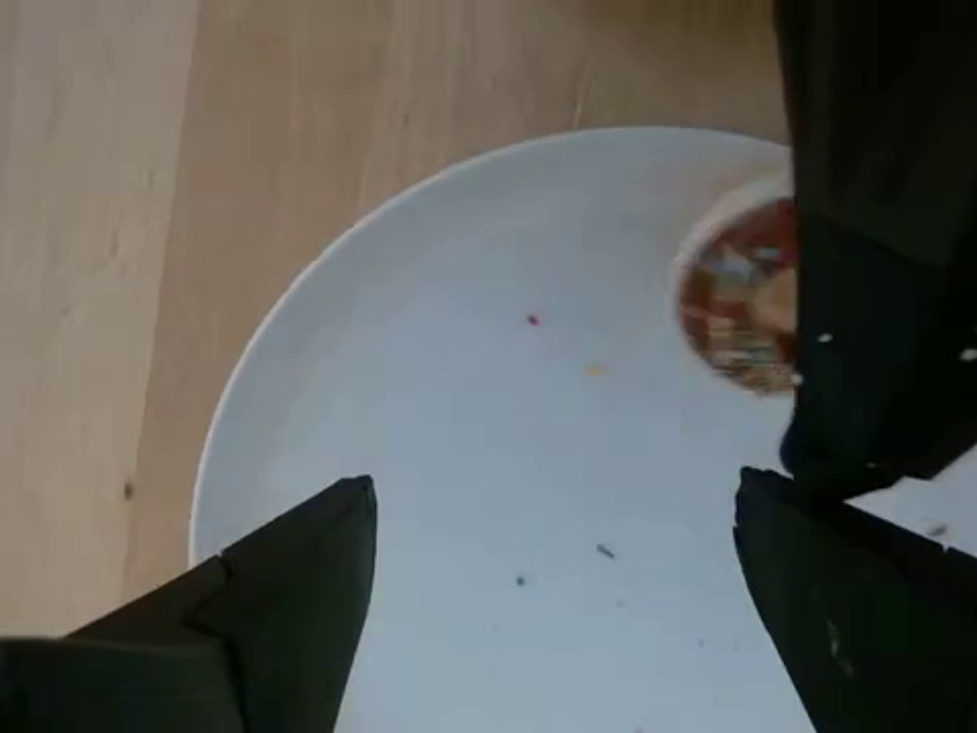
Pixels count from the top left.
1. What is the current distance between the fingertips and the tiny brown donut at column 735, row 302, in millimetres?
65 millimetres
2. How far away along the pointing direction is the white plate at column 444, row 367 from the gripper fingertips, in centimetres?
5.0 centimetres
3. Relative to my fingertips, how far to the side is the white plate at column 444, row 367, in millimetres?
left by 21 millimetres
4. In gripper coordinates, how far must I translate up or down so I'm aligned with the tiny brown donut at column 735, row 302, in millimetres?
up by 21 millimetres
